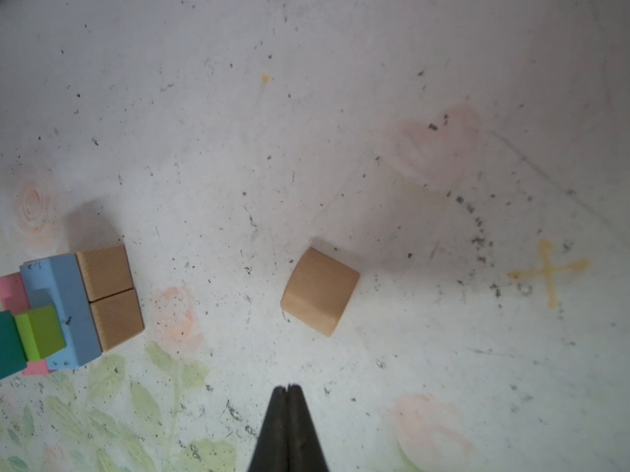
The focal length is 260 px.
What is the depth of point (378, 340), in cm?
13.5
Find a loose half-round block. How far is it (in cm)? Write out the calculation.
Pixel: (319, 292)
Endpoints: (302, 321), (335, 259)
Apparent size = √((335 - 302)² + (321 - 259)²) = 70 px
Real size ≈ 3.3 cm
Distance = focal length × real size / apparent size = 260 × 3.3 / 70 = 12.3 cm
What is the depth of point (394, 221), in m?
0.124
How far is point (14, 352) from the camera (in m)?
0.136
